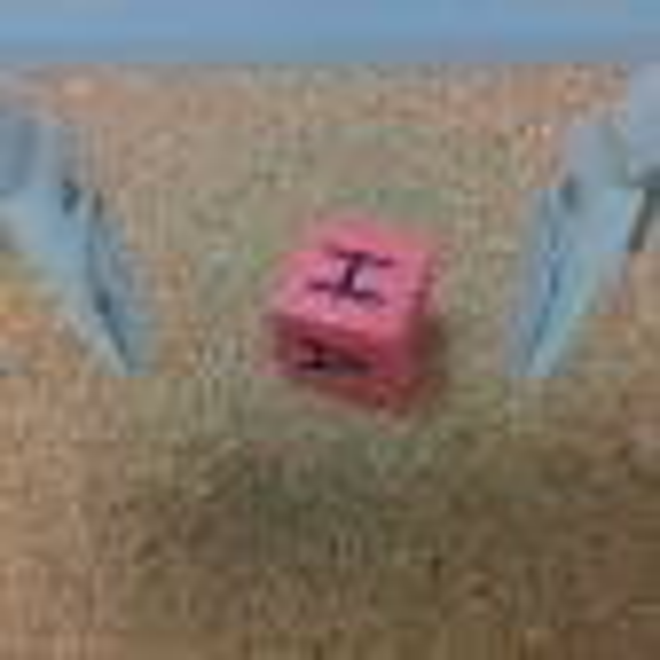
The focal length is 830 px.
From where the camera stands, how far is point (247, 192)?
278 millimetres

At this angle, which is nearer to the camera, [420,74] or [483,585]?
[483,585]

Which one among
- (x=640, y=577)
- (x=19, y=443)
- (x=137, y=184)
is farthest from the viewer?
(x=137, y=184)

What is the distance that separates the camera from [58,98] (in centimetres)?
31.1

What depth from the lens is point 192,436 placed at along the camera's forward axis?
0.226 metres

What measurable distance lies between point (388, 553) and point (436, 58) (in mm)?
196

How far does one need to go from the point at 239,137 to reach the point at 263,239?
0.049 meters

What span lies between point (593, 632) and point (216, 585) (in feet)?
0.292

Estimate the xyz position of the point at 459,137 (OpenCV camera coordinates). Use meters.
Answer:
(0.042, -0.068, 0.289)

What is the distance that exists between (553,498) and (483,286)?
0.070m

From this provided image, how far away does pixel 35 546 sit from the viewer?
8.26 inches

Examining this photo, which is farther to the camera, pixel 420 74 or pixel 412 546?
pixel 420 74

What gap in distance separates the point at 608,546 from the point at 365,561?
6.0cm

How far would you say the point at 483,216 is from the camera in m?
0.268

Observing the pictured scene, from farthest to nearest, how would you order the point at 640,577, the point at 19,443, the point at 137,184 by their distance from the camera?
the point at 137,184, the point at 19,443, the point at 640,577

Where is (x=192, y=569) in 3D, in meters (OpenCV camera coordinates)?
(-0.036, 0.059, 0.204)

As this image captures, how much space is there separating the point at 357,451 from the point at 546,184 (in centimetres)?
11.6

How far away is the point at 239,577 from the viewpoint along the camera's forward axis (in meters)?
0.203

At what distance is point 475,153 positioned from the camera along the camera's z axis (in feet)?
0.934

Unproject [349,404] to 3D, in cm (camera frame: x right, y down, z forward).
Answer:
(0.3, 2.0, 23.0)

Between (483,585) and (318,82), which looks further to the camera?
(318,82)

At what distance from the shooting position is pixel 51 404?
0.234m

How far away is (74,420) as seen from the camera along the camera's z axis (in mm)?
231
